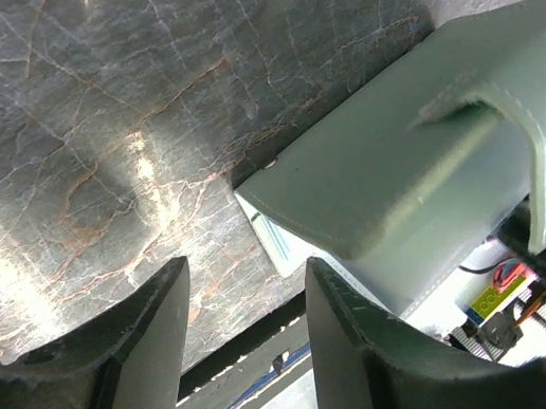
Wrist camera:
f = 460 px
Which sits closer to the camera, the spot at (269,264) or the spot at (102,370), in this frame?
=> the spot at (102,370)
Given the spot at (279,338) and the spot at (236,233), return the one farther from the camera.
=> the spot at (279,338)
At what distance from the camera does the spot at (247,397) appear, in mm?
=> approx. 330 millimeters
How far does the camera sit from the spot at (262,2), in mm?
=> approx. 122 millimeters
Would you say the spot at (187,231) lies more than 90 millimeters from where the camera is?
=> yep
